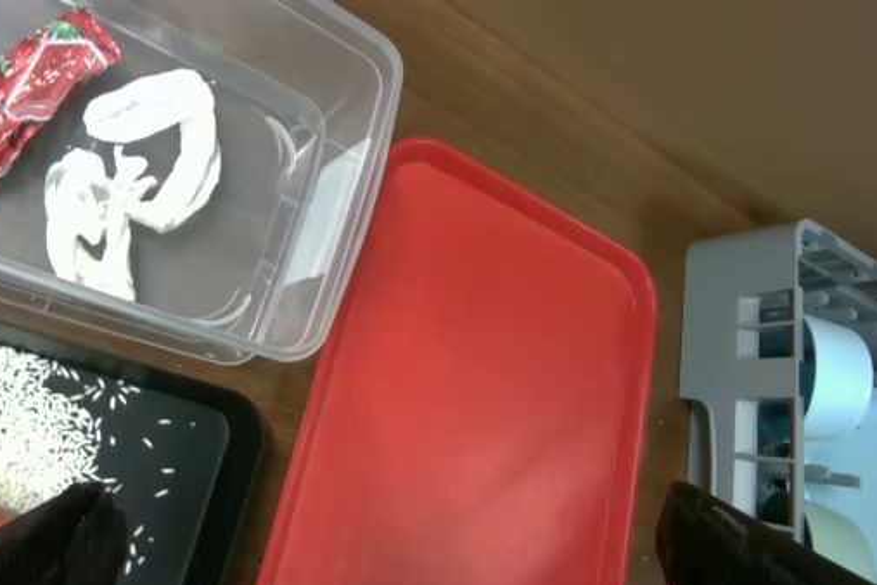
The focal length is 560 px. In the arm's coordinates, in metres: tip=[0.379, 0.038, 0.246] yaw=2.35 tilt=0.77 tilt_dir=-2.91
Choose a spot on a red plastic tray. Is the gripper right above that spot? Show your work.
Red plastic tray: pixel (452, 521)
Going straight down, the gripper lands at: (183, 442)
Gap right in the image ~ 0.185 m
Gap up in the image ~ -0.056 m
Image right, in the arm's axes = (cos(yaw), sin(yaw)) = (cos(2.35), sin(2.35)) = (-0.703, 0.711)
Image up, in the arm's axes = (-sin(yaw), cos(yaw)) = (-0.711, -0.703)
Move = gap right * image right + gap up * image up = 0.185 * (-0.703, 0.711) + (-0.056) * (-0.711, -0.703) = (-0.090, 0.171) m
Target = tip + move = (0.379, 0.038) + (-0.090, 0.171) = (0.289, 0.209) m
Length of the move = sqrt((-0.090)**2 + 0.171**2) = 0.193 m
Lined up (within 0.02 m)? 0.193 >= 0.02, so no
